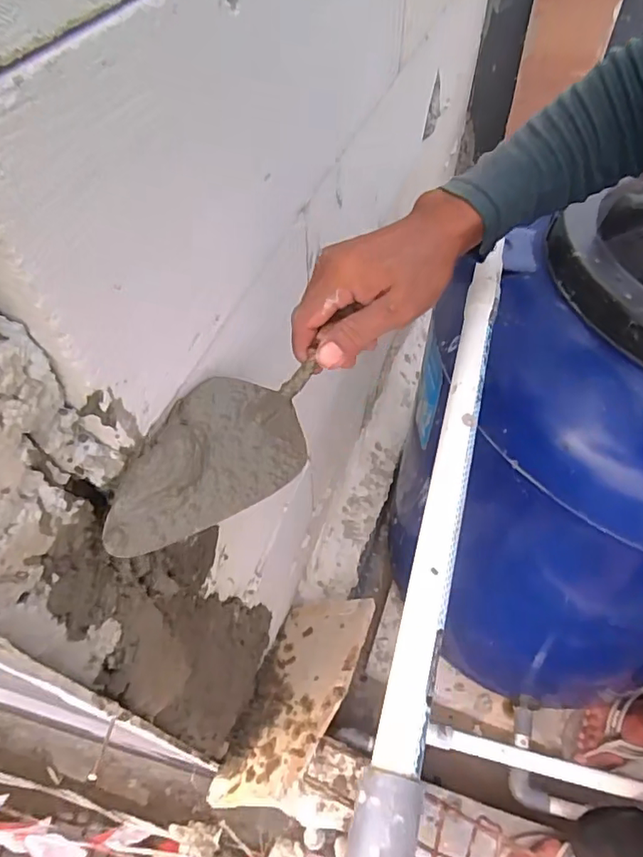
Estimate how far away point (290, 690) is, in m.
0.83
